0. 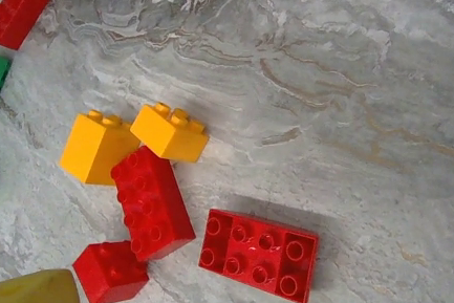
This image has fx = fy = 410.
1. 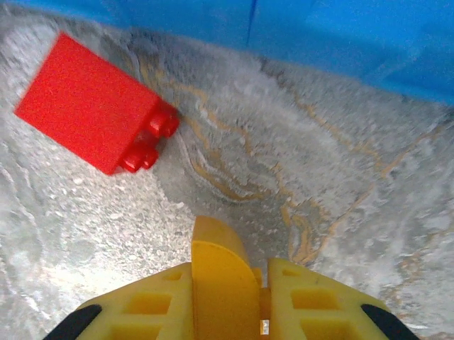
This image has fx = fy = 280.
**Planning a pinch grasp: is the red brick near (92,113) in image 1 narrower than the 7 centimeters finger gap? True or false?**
True.

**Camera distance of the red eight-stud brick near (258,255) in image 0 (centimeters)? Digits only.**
20.4

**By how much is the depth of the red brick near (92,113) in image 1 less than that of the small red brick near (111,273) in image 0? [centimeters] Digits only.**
14.9

